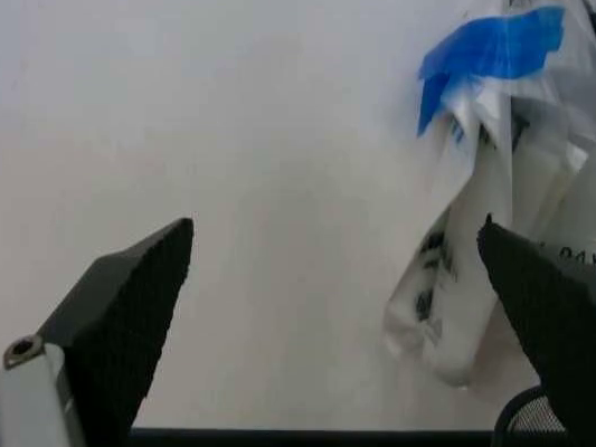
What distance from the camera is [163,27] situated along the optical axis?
447mm

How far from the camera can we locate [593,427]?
0.077 metres

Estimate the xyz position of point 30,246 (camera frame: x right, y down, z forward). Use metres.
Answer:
(-0.388, 0.025, 0.530)

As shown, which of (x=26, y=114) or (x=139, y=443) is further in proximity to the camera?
(x=139, y=443)

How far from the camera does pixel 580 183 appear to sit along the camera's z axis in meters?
0.421

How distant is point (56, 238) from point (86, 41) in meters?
0.216

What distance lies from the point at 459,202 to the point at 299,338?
0.269 metres

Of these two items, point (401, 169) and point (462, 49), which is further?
point (401, 169)

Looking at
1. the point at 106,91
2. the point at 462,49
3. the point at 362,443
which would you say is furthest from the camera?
the point at 362,443

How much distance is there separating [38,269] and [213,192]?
0.284m

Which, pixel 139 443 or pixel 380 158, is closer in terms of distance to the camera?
pixel 380 158

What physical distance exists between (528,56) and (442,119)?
11.6 cm

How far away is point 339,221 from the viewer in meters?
0.500

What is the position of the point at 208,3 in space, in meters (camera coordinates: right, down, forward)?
(-0.107, -0.197, 0.438)

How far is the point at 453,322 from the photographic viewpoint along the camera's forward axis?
446 millimetres

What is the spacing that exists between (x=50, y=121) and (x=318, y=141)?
0.353 meters

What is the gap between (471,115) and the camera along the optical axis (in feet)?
1.181

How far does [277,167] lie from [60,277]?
35.0 cm

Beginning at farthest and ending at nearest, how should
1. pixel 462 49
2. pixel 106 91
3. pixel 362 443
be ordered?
pixel 362 443, pixel 106 91, pixel 462 49

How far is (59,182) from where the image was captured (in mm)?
503

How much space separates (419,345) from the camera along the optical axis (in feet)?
1.628

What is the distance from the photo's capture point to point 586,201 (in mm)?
423

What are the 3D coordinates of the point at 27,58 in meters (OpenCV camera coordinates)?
(-0.342, -0.156, 0.464)
